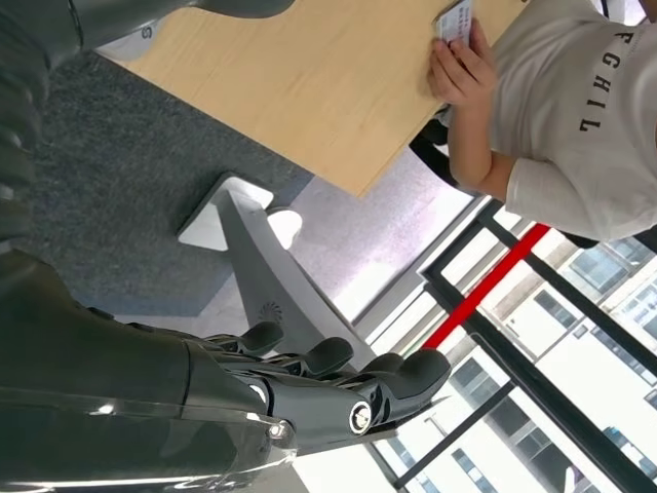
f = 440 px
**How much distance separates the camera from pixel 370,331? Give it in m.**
roughly 3.72 m

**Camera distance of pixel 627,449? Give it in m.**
roughly 3.08 m

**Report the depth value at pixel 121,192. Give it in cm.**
roughly 137 cm

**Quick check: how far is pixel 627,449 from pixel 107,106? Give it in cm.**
roughly 377 cm

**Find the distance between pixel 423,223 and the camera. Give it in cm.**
roughly 322 cm

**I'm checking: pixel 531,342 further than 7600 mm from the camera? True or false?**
false

